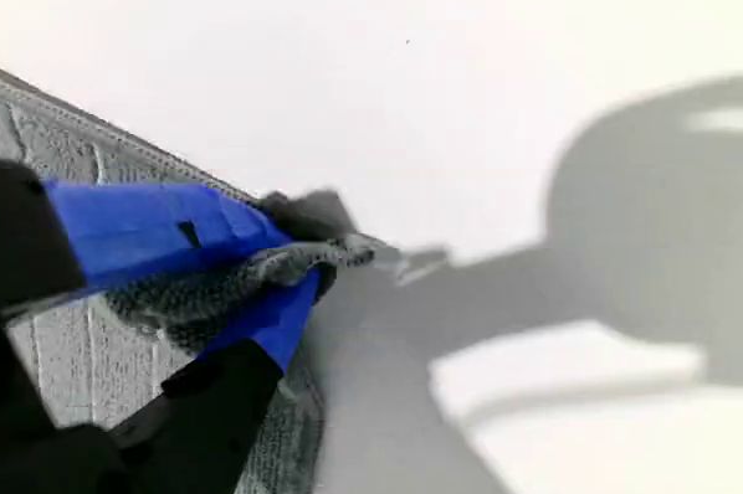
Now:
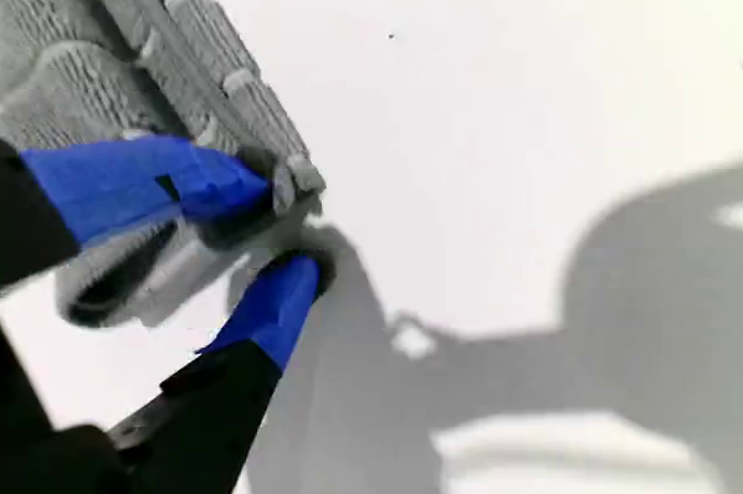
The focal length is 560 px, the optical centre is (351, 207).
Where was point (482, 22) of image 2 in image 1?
[560, 447]
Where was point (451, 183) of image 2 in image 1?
out of view
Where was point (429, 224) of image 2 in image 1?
out of view
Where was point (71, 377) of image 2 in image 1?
out of view
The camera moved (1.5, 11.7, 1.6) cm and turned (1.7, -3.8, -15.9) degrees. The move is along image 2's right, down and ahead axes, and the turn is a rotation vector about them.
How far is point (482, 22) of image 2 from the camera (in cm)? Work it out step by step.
Same point in image 1: (560, 447)
Lens distortion: small
With the camera's turn undone = (560, 447) rotated by (-1.7, 3.8, 15.9) degrees = (526, 528)
Disparity in y = 528 - 22 = 506 px
Pixels from centre = 528 - 207 = 321 px
Depth = (focal length · move down - pixels from centre · move ahead) / disparity = (560 · 11.7 - 321 · 1.6) / 506 = (6552 - 513.6) / 506 = 6038.4 / 506 = 11.9 cm
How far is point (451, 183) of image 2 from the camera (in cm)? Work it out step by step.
Same point in image 1: out of view, so can't triangulate
Estimated depth ≈ 13.1 cm
